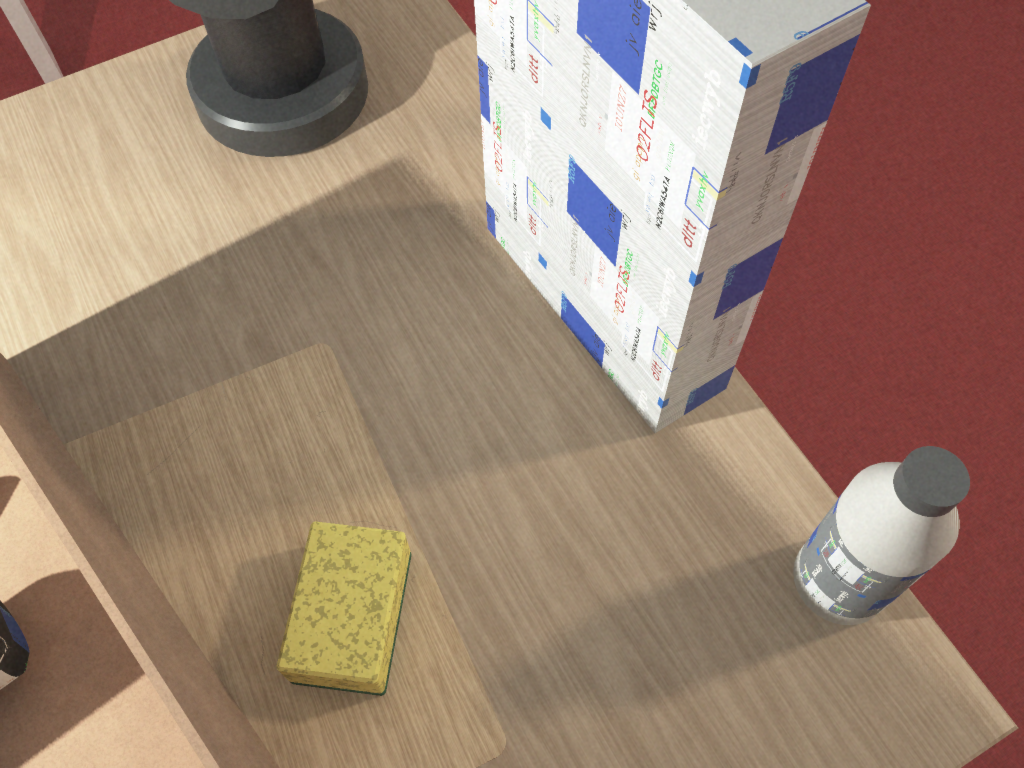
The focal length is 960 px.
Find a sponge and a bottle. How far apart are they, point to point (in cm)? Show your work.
Sponge: at (346, 609), depth ~ 53.0 cm
Bottle: at (882, 535), depth ~ 46.3 cm
Offset across the image ~ 27.4 cm
Depth offset = 53.0 - 46.3 = 6.7 cm
Total distance = sqrt(offset across the image**2 + depth offset**2) = sqrt(27.4**2 + 6.7**2) = 28.2 cm
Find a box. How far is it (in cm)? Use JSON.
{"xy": [655, 168], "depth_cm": 44.9}
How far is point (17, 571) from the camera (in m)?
0.579
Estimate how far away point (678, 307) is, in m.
0.500
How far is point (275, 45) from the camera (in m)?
0.680
